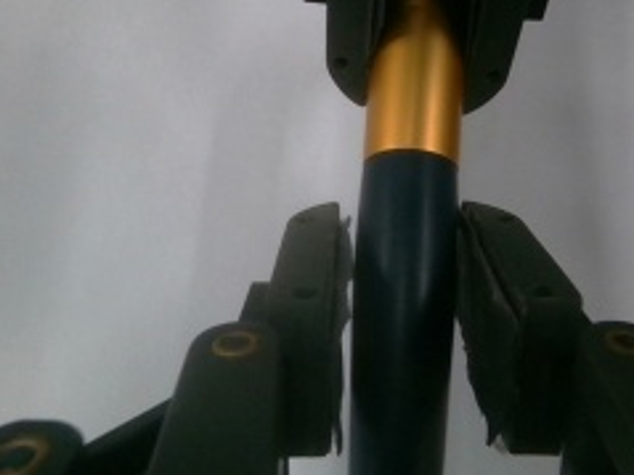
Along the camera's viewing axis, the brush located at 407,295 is 8.3 centimetres out.
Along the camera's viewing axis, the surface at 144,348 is 14.6 centimetres out.
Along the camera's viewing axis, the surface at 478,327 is 7.9 centimetres out.
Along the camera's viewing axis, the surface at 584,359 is 6.3 centimetres out.
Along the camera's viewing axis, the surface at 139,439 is 6.7 centimetres out.
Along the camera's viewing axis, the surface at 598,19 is 18.2 centimetres out.
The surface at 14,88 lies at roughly 16.6 centimetres from the camera.
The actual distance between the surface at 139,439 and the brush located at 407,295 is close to 3.9 centimetres.
